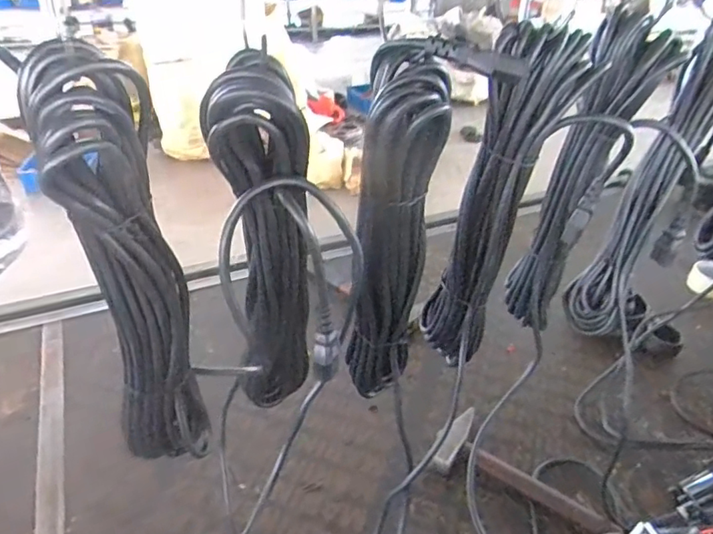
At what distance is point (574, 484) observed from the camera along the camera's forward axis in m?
0.81

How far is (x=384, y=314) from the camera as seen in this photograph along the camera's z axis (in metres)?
0.50

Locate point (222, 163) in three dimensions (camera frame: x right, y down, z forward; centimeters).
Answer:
(-9.2, -7.1, 36.5)

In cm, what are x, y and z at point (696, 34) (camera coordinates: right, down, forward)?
(32.4, -22.2, 50.5)

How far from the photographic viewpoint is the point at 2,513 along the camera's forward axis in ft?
2.45

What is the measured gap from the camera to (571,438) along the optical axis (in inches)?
34.53

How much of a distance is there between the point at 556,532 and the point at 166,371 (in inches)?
23.45

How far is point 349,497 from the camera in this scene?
77.9cm

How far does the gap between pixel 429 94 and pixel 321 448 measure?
64.9cm

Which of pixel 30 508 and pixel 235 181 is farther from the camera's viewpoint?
pixel 30 508

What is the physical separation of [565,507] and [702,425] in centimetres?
32.8

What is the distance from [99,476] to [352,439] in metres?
0.39

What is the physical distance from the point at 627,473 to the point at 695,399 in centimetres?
26.2

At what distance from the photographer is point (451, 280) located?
21.47 inches

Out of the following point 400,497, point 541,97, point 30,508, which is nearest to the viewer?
point 541,97

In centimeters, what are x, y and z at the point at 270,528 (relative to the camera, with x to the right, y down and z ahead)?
(-11.9, 36.3, 73.5)

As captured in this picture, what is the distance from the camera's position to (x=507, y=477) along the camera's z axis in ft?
2.59

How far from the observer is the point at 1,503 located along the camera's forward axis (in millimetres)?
761

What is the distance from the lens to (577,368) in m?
1.04

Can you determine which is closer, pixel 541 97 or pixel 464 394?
pixel 541 97

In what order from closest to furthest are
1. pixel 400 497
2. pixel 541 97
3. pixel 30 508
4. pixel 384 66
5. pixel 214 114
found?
1. pixel 214 114
2. pixel 384 66
3. pixel 541 97
4. pixel 400 497
5. pixel 30 508

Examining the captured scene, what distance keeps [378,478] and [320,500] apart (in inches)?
3.62

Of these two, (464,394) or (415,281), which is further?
(464,394)
